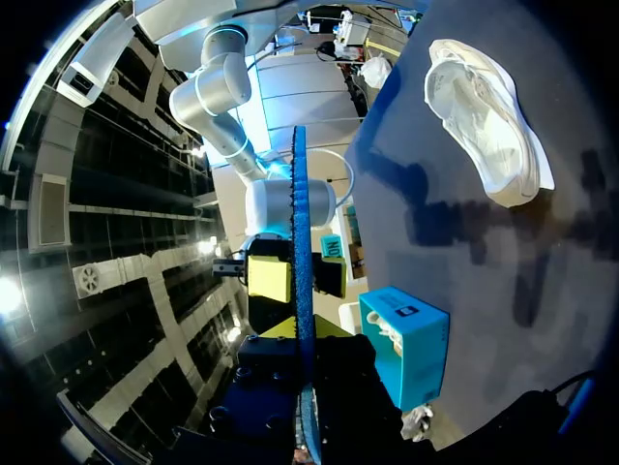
Input: camera to the insole located at 301,241 distance pls
I need it in metres. Tell me briefly.
Output: Close to 0.09 meters.
Input: camera to the point at 157,315 distance pls
I need it in metres. Tell me briefly.
Output: Close to 3.83 meters.
Input: camera to the point at 156,257 distance pls
I need it in metres. Tell me briefly.
Output: Close to 4.19 meters.
Input: camera to the point at 154,192 distance pls
I need it in metres. Tell me briefly.
Output: Close to 4.20 meters.
Input: camera to the point at 178,132 distance pls
I need it in metres. Tell me briefly.
Output: Close to 4.94 meters.
Input: camera to the point at 232,85 distance pls
I need it in metres. Tell me briefly.
Output: Close to 0.31 meters.
Input: If I'm looking through this camera, how far away is the point at 355,223? I need it in metres. Tell me briefly.
Output: Approximately 2.02 meters.
